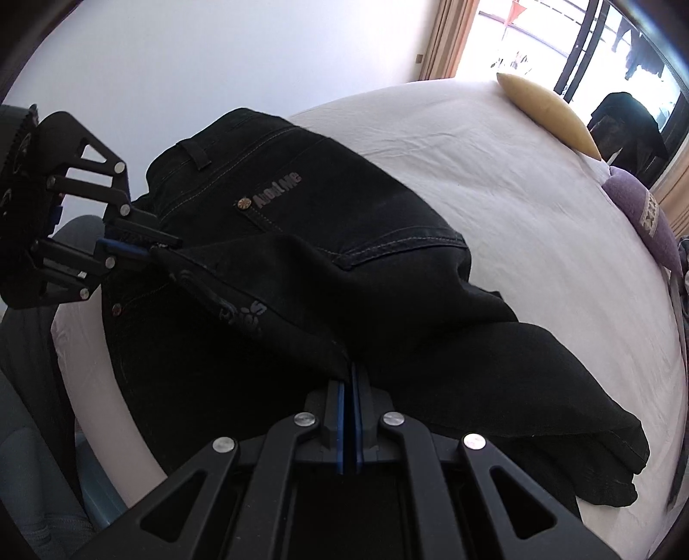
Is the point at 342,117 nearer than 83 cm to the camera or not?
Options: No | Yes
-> Yes
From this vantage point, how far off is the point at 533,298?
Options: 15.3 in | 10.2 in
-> 10.2 in
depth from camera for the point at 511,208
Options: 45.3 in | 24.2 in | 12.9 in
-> 12.9 in
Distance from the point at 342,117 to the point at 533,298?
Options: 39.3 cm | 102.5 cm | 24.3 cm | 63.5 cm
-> 39.3 cm
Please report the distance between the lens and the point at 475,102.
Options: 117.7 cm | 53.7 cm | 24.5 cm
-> 53.7 cm
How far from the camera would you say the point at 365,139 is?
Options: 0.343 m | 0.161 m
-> 0.343 m
